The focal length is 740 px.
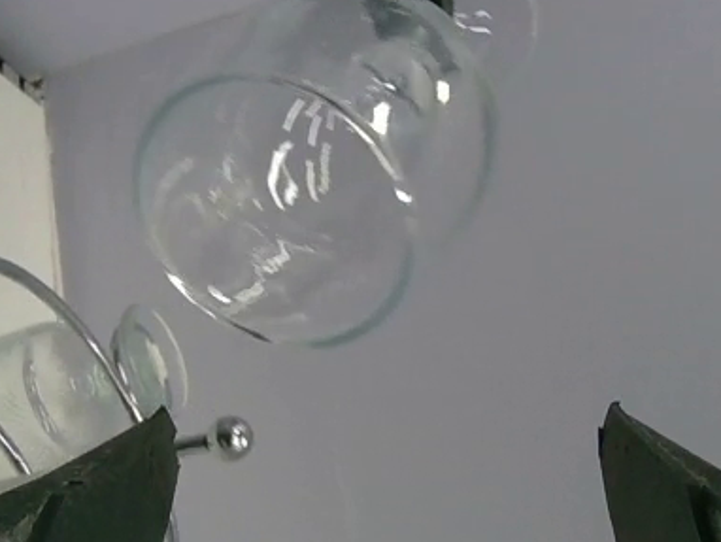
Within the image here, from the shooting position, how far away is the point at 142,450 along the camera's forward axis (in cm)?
13.4

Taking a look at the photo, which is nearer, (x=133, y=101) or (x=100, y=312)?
(x=100, y=312)

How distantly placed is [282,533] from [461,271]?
26.0 centimetres

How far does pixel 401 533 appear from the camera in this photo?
1.840ft

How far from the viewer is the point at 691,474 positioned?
0.331ft

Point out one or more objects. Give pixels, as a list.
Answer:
- held bowl (314, 153)

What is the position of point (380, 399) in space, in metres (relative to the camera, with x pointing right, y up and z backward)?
(0.017, -0.106, -0.603)

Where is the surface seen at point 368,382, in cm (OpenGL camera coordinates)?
(0.7, -9.3, -61.1)

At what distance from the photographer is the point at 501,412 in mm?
572

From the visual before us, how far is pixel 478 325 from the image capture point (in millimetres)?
601

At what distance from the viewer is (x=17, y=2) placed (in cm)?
72.7

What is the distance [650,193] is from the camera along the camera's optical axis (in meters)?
0.586

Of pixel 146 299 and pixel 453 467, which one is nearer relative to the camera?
pixel 453 467

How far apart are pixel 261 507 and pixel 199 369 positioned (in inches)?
5.33

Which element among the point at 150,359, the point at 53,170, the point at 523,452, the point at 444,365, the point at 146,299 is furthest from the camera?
the point at 53,170

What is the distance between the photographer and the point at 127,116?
774 mm

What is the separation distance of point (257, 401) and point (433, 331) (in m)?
0.161

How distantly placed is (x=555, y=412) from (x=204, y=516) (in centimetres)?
30.0
